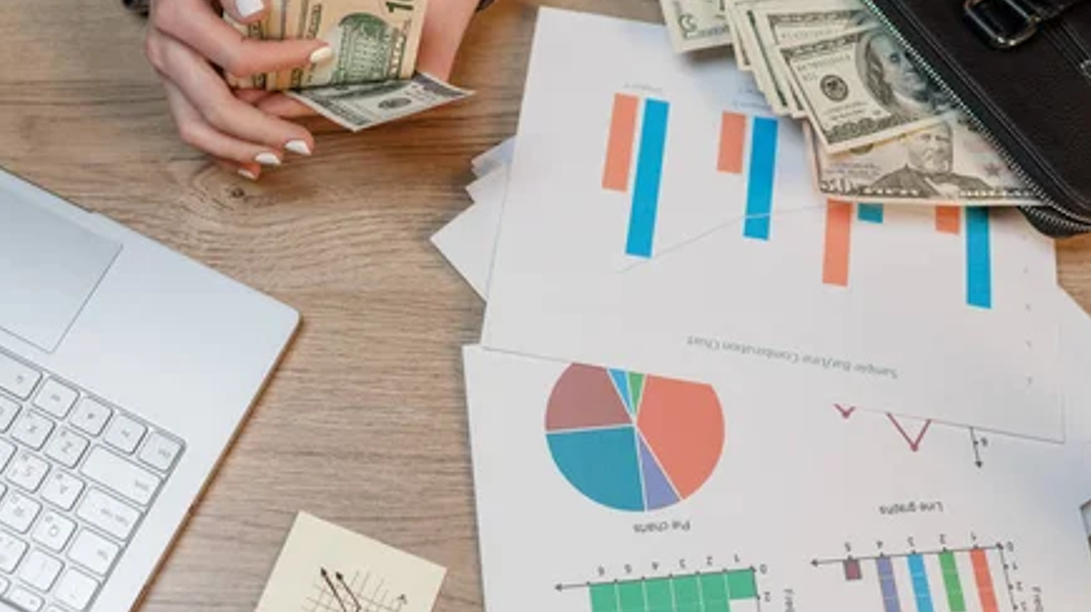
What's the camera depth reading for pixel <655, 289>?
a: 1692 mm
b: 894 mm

b

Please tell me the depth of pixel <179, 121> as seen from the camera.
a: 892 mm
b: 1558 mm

a

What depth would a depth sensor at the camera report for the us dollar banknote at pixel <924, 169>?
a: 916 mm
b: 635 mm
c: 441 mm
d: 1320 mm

a

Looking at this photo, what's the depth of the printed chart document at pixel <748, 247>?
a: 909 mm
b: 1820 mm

a

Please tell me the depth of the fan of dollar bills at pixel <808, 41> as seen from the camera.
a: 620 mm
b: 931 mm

b

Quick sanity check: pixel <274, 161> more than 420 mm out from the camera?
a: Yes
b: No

a

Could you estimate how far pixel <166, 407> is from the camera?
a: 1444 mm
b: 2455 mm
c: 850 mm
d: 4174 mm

c

